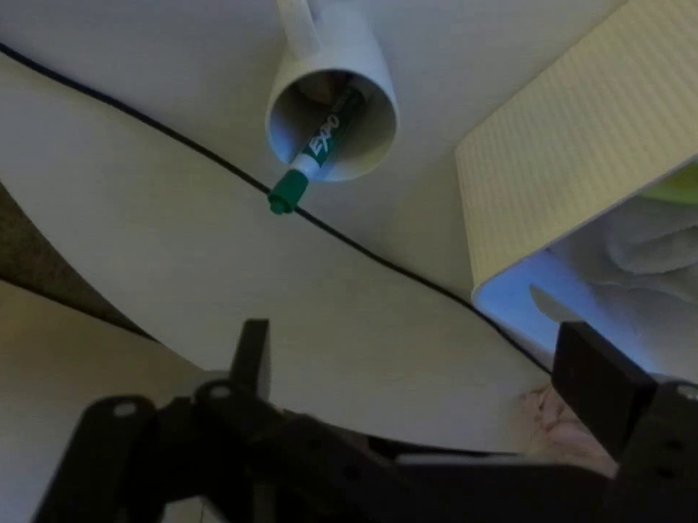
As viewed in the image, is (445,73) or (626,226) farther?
(626,226)

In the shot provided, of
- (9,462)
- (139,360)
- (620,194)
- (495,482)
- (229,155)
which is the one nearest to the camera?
(495,482)

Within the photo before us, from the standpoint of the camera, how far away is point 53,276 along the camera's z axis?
66.88 inches

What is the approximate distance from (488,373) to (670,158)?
526 millimetres

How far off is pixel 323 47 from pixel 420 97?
0.149 m

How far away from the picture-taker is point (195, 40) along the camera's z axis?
389 millimetres

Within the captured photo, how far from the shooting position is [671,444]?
0.095 m

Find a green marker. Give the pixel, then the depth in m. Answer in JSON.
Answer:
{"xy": [321, 142], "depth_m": 0.346}

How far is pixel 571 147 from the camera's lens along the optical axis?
1.127 ft

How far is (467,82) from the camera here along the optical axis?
0.423 meters

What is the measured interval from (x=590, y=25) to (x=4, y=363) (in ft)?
5.594

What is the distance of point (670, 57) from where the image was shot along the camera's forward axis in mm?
317

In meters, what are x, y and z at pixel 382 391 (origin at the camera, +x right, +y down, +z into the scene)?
(0.048, 0.196, 0.804)

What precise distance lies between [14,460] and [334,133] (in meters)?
1.513

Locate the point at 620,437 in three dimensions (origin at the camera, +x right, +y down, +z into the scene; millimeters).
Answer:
(65, 43, 133)

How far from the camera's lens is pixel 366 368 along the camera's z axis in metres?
0.751

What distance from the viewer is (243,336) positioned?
142 mm

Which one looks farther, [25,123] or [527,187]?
[25,123]
